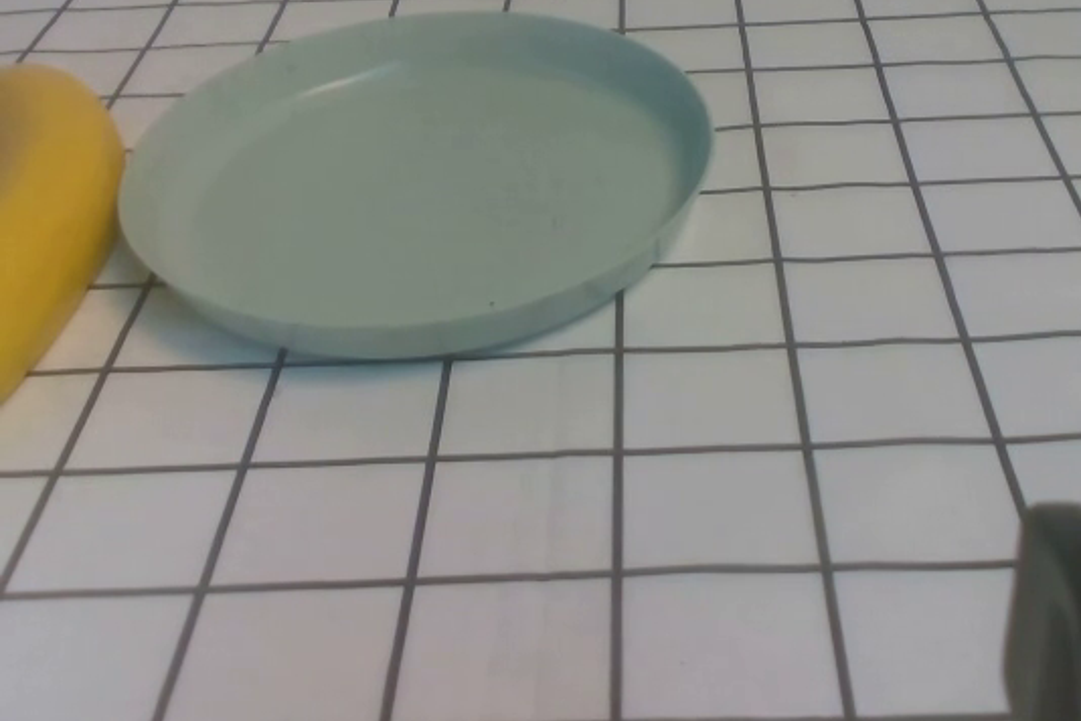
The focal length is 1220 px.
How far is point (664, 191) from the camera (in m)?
0.420
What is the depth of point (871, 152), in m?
0.440
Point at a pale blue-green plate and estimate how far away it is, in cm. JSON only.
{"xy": [407, 187], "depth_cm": 43.2}
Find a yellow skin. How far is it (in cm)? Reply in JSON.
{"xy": [61, 142], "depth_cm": 40.0}
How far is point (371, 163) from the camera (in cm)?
44.5
